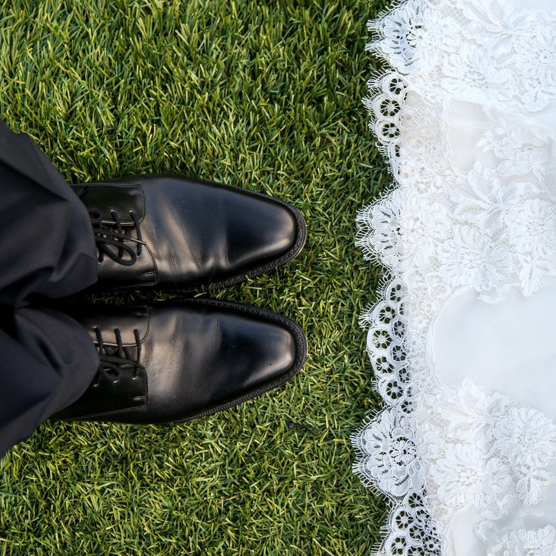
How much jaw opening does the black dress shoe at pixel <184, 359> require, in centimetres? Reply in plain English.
A grasp on the black dress shoe at pixel <184, 359> requires a jaw opening of about 10.2 centimetres.
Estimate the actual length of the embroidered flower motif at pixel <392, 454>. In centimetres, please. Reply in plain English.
In real life, the embroidered flower motif at pixel <392, 454> is about 7.5 centimetres long.
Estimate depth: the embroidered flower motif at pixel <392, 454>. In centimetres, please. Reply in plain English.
Along the camera's viewing axis, the embroidered flower motif at pixel <392, 454> is 56.1 centimetres out.
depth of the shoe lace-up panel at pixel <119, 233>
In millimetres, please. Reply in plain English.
The estimated depth of the shoe lace-up panel at pixel <119, 233> from the camera is 545 millimetres.
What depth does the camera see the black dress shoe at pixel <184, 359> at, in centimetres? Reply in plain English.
The black dress shoe at pixel <184, 359> is at a depth of 57.0 centimetres.
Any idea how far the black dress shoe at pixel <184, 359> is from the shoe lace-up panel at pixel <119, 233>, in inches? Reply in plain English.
The direct distance between the black dress shoe at pixel <184, 359> and the shoe lace-up panel at pixel <119, 233> works out to 4.8 inches.
